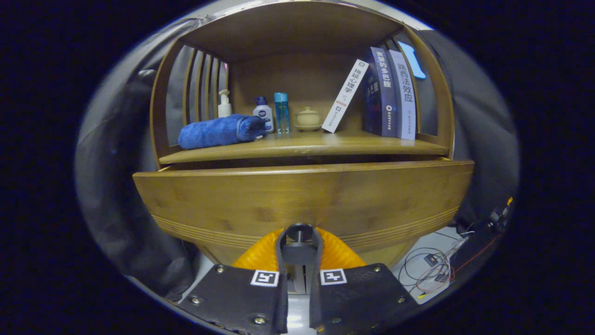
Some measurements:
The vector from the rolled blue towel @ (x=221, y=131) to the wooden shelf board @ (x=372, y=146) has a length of 24.3 centimeters.
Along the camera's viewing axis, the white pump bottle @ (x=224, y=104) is 38.3 centimeters out.
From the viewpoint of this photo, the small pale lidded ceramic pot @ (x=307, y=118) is 39.9 centimeters away.
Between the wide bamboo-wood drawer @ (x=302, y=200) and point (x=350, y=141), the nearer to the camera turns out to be the wide bamboo-wood drawer @ (x=302, y=200).
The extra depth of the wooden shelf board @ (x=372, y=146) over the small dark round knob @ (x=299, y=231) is 5.1 centimeters.
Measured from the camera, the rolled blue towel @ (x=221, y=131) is 23.0 centimeters away.
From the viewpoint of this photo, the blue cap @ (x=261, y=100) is 41.0 centimeters away.
